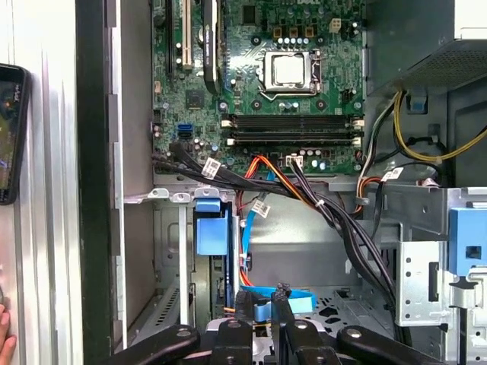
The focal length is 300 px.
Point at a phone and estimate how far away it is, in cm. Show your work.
Pixel: (7, 128)
Edges: (15, 66), (15, 201)
Apparent size = 201 − 66 = 135 px
Real size ≈ 16.1 cm
Distance from the camera = focal length × real size ÷ apparent size = 300 × 16.1 ÷ 135 = 35.8 cm
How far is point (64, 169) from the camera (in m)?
0.365
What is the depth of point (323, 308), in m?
0.333
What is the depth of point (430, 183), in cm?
29.3
